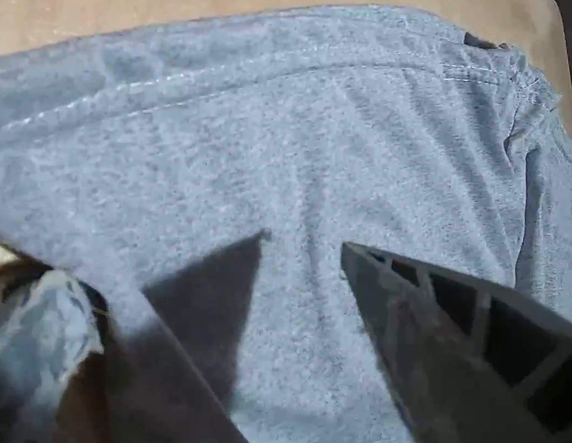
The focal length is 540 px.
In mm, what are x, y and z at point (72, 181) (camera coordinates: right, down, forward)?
(-42, -7, 102)

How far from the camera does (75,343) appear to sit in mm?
103

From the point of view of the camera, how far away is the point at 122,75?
106mm

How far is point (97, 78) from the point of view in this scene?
101mm

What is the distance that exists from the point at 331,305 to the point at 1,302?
105 mm

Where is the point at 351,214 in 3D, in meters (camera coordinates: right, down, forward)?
(0.022, -0.002, 0.180)

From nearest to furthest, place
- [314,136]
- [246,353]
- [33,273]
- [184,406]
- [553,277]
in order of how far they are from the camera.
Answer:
[33,273] → [184,406] → [246,353] → [314,136] → [553,277]

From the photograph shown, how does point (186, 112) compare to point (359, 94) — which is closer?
point (186, 112)

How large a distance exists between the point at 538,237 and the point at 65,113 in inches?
11.40

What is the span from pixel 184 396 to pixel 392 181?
114 mm

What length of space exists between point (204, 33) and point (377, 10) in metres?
0.10

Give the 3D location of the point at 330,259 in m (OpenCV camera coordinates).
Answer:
(0.014, 0.012, 0.171)

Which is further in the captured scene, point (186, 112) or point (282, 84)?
point (282, 84)

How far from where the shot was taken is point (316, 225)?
16.6 cm

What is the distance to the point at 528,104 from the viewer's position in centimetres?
31.2

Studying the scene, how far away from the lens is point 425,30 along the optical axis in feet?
0.76

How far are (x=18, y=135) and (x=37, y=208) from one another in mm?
15

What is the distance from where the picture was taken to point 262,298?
14.8cm

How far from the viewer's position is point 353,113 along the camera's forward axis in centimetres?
18.4

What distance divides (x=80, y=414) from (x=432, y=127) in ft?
0.58

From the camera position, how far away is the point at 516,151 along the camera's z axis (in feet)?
0.98

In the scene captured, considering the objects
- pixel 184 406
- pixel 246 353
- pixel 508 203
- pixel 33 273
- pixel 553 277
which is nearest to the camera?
pixel 33 273

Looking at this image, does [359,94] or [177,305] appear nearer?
[177,305]
